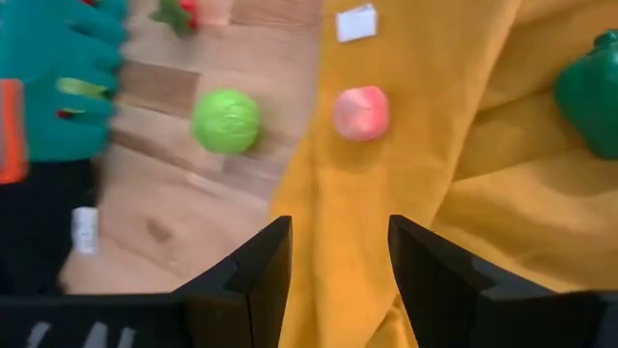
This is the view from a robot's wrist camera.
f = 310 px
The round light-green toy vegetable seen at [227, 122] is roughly 0.05 metres across.
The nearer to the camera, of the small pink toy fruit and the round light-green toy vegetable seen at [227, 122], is the small pink toy fruit.
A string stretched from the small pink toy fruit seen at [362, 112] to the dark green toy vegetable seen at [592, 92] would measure 0.10 metres.
